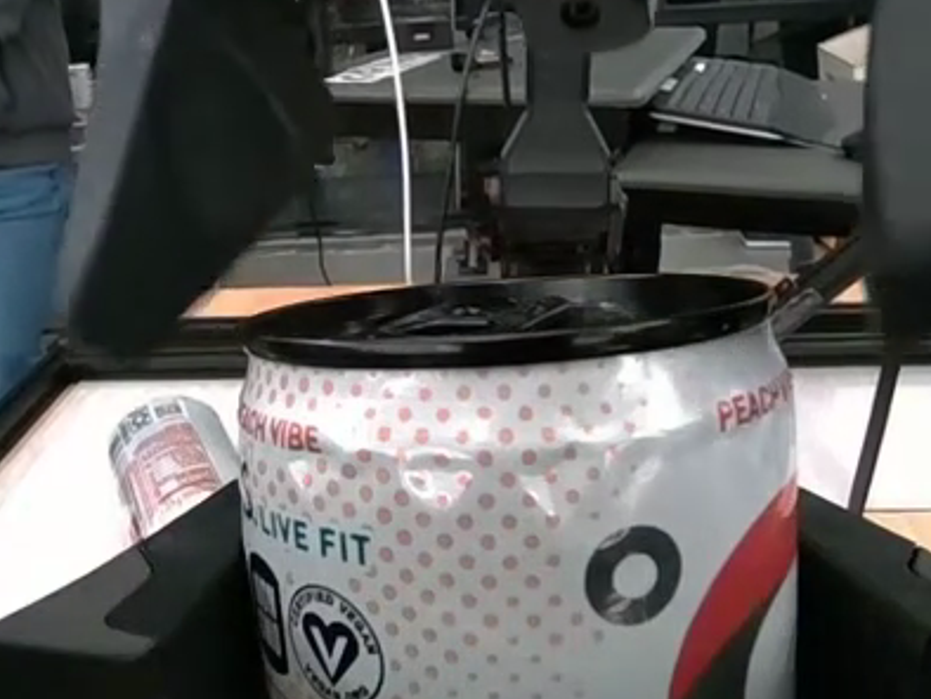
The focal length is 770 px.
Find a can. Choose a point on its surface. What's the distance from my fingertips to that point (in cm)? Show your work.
Where the fingertips would meet: pixel (486, 483), depth ~ 11.0 cm
Can: pixel (521, 487), depth ~ 5.7 cm
Forward = object depth - fingertip depth = 5.7 - 11.0 = -5.3 cm
Right of the fingertips ~ -0.2 cm
Down from the fingertips ~ -0.9 cm
Straight-line distance = sqrt(forward**2 + right**2 + down**2) = sqrt((-5.3)**2 + (-0.2)**2 + (-0.9)**2) = 5.4 cm
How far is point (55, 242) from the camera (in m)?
1.49
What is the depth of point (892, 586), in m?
0.07
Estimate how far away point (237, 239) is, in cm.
10.3
